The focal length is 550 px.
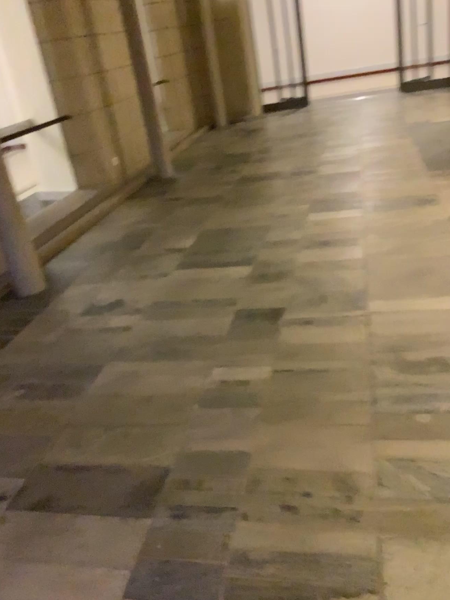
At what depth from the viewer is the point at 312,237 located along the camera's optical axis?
165 inches

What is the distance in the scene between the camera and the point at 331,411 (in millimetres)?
2315

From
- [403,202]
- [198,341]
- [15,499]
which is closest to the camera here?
[15,499]

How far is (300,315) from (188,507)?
1.41 m

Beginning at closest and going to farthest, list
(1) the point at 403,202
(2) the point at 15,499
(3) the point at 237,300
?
(2) the point at 15,499 < (3) the point at 237,300 < (1) the point at 403,202

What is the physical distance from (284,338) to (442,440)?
3.33 ft

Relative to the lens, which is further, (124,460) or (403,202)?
(403,202)

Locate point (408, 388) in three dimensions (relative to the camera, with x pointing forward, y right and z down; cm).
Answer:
(237, 78, 37)

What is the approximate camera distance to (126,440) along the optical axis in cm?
236

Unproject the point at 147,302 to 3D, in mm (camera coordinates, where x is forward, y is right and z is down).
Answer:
(3567, -500, 17)

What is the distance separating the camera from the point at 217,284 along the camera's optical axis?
366 cm

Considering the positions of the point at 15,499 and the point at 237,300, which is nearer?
the point at 15,499

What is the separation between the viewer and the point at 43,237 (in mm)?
4870

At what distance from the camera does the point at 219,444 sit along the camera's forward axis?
2.24m

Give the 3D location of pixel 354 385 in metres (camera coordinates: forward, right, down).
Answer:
(2.45, 0.57, 0.38)

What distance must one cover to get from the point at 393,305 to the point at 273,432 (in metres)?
1.18

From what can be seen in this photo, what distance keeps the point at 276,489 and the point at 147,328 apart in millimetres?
1498

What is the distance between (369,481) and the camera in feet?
6.37

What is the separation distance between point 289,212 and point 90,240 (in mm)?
1790

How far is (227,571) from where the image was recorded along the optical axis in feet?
5.59

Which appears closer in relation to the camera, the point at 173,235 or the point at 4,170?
the point at 4,170

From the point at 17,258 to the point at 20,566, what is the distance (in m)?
2.49

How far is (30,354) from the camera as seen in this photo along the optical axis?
3.17 metres
